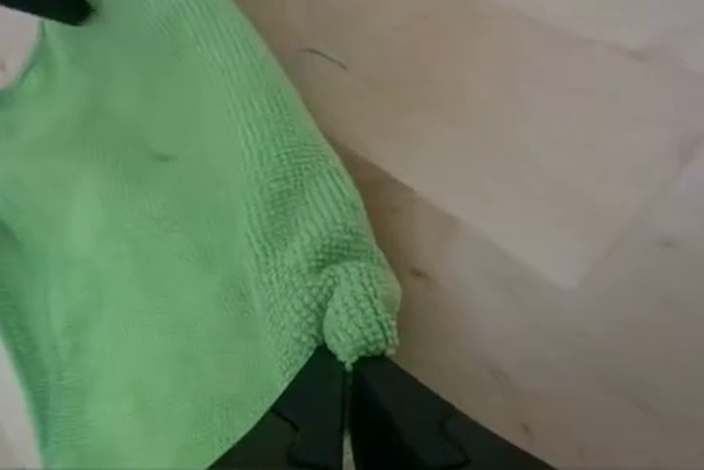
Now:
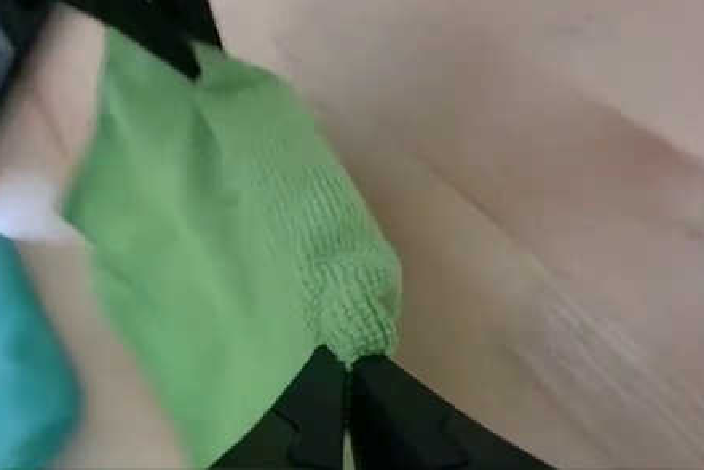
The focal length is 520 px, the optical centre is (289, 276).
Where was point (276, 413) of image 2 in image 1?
on the gripper
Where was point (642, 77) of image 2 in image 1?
[368, 105]
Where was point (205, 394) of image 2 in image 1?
out of view
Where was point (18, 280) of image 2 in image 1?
out of view
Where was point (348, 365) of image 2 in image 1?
on the gripper
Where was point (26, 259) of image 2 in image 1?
out of view
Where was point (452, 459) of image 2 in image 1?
on the gripper
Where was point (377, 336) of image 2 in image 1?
on the gripper
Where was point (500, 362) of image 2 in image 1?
hidden
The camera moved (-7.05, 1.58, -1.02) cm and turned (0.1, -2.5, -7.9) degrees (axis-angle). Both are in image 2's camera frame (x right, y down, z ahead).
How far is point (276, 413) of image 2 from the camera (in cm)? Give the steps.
Match in image 1: it moves with the camera, so can't triangulate
Depth by eye ≈ 7.3 cm
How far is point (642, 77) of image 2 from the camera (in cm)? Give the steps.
Match in image 1: (368, 105)
Lens distortion: small
Without the rotation = (368, 105) rotated by (-0.1, 2.5, 7.9) degrees = (414, 119)
Disparity in x = 414 − 642 = -228 px
Pixels from centre = 414 − 289 = 125 px
Depth = (focal length × move right − pixels from centre × move ahead) / disparity = (520 × (-7.05) − 125 × (-1.02)) / (-228) = (-3666 − (-127.5)) / (-228) = -3538.5 / (-228) = 15.5 cm
